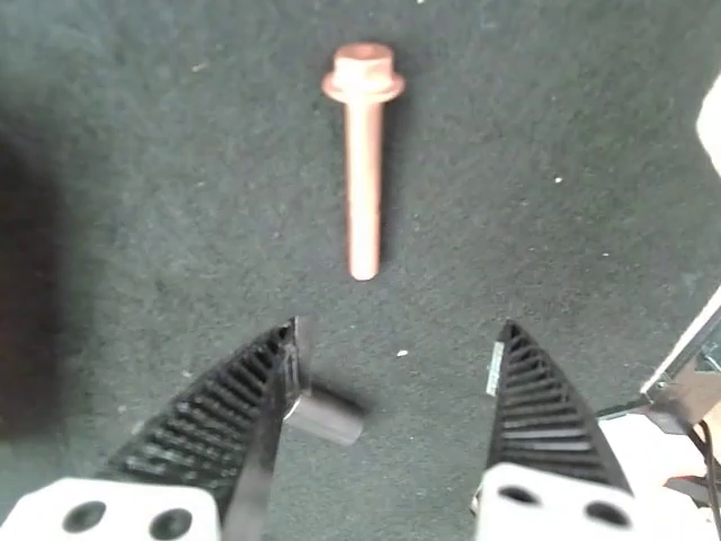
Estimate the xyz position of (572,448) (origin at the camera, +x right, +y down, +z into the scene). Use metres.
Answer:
(0.041, 0.034, 0.094)

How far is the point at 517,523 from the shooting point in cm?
7.8

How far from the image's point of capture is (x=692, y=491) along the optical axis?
293 mm

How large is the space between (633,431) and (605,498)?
0.24 m

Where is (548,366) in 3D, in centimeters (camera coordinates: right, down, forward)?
(4.4, 2.3, 11.4)

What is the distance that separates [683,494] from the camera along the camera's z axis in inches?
11.66

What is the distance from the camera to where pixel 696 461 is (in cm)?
29.4

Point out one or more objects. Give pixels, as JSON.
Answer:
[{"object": "copper bolt", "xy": [361, 158]}]

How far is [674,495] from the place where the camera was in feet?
0.98

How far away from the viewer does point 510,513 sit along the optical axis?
0.262 feet

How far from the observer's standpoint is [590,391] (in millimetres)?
273

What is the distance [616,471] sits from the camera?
8.8cm
